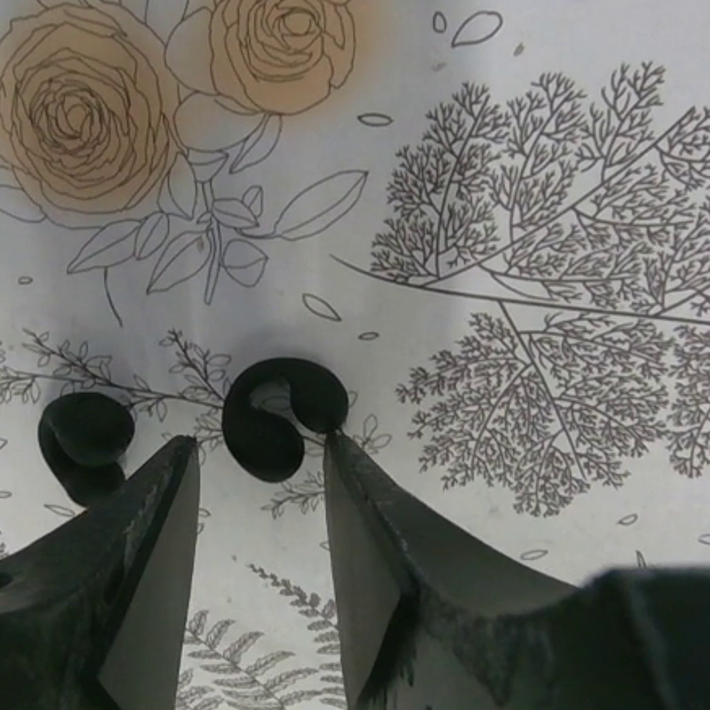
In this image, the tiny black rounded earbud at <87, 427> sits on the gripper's left.
